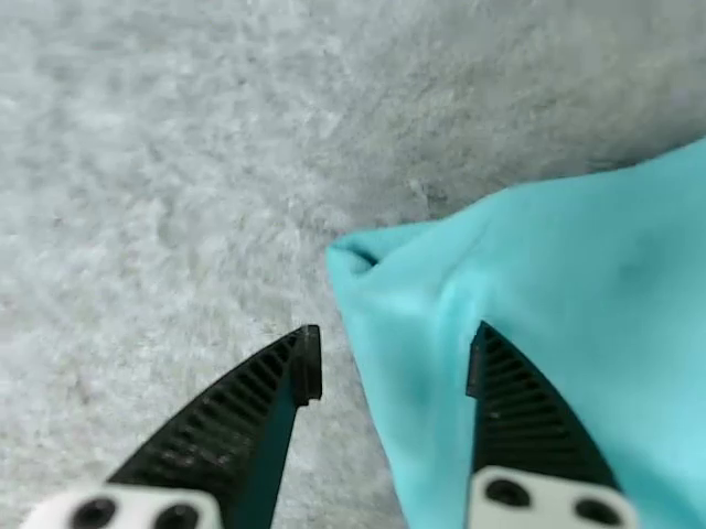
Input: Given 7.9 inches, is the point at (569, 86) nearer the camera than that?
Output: yes
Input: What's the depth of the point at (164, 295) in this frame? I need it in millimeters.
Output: That's 150 millimeters.
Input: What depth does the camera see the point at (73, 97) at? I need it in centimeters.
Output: 12.4 centimeters, roughly.
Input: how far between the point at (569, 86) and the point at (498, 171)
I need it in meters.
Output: About 0.026 meters, straight-line.
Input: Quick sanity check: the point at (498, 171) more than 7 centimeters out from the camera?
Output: yes
